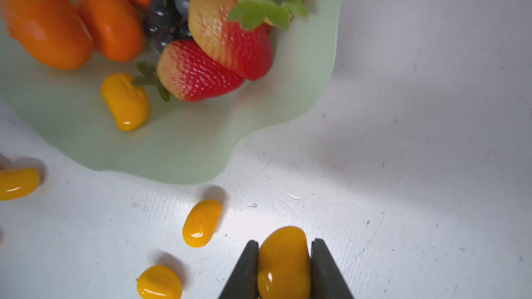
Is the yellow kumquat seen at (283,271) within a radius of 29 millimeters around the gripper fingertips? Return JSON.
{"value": true}

